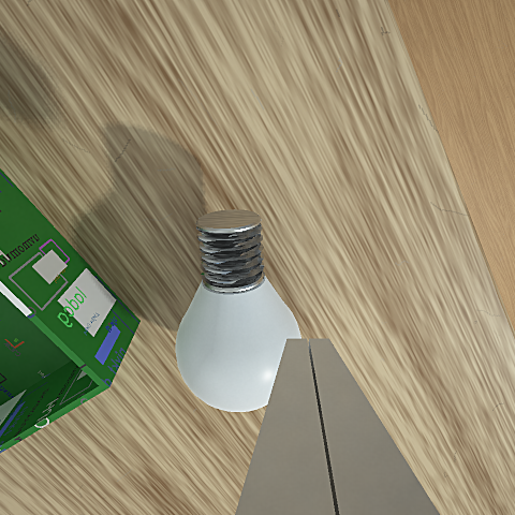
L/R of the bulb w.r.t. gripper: left
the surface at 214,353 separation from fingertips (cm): 4.7
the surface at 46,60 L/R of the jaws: left
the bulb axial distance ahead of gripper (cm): 3.5
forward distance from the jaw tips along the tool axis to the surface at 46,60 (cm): 7.8
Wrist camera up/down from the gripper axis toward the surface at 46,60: up
